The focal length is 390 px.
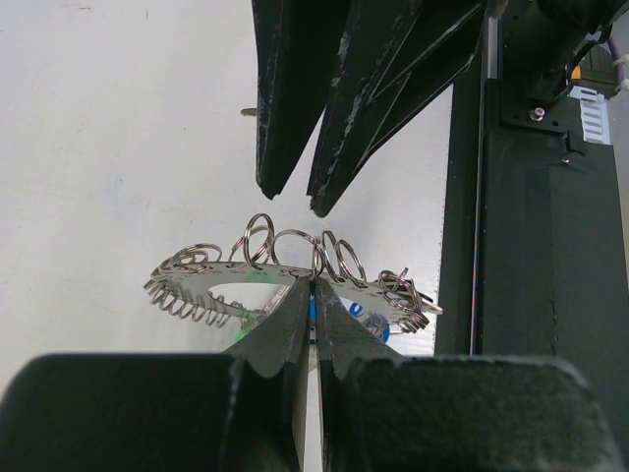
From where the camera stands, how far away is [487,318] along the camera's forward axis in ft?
1.06

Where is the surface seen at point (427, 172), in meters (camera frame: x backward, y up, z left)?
(-0.372, 0.067, -0.107)

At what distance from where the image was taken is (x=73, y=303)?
30.8cm

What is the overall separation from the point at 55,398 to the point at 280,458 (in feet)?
0.14

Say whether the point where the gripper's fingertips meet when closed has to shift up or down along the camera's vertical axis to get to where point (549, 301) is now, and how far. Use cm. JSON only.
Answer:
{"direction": "down", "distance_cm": 3.4}

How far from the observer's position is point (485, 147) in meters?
0.39

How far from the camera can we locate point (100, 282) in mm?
315

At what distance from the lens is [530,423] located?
3.0 centimetres

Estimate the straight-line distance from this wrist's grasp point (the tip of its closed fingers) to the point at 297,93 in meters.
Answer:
0.07

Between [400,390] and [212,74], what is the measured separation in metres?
0.42

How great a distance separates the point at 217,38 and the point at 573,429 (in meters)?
0.47

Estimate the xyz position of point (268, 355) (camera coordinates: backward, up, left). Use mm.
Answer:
(-78, -23, 10)

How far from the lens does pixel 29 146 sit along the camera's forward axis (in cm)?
35.6

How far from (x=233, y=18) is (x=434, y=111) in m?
0.24

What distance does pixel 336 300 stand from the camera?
0.12m

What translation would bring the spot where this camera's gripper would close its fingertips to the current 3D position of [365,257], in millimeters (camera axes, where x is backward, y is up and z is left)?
(-188, 4, -44)

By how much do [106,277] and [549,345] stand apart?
37.2cm

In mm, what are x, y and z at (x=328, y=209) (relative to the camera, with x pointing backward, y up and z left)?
(-129, 11, -4)

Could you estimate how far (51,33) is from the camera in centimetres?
40.3

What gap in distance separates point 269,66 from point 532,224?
32.6 centimetres

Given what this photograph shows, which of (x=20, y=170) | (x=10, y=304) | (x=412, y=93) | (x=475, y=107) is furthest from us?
(x=475, y=107)

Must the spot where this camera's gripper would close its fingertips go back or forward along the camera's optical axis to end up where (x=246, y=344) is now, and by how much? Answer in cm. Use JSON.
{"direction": "back", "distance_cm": 6.5}

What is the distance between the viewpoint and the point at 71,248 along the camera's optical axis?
0.32 m

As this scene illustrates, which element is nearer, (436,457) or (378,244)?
(436,457)

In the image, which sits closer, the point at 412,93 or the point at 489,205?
the point at 412,93

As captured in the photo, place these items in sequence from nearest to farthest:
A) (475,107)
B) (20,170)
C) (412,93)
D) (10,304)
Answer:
1. (412,93)
2. (10,304)
3. (20,170)
4. (475,107)
